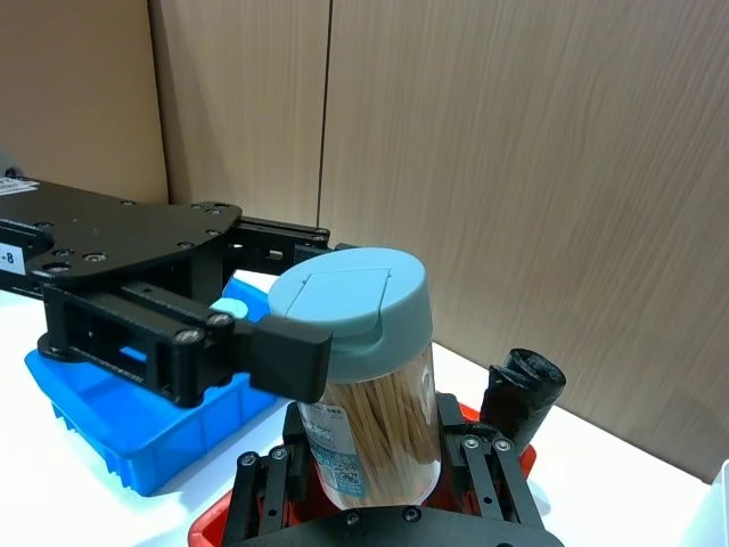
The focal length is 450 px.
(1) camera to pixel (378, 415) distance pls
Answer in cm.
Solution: 12.1 cm.
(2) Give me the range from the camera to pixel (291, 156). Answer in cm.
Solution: 69.5 cm.
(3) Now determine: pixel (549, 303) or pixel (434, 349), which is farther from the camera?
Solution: Pixel (434, 349).
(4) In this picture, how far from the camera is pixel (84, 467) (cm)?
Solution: 40.8 cm.
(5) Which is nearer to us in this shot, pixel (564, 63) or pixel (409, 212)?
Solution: Pixel (564, 63).
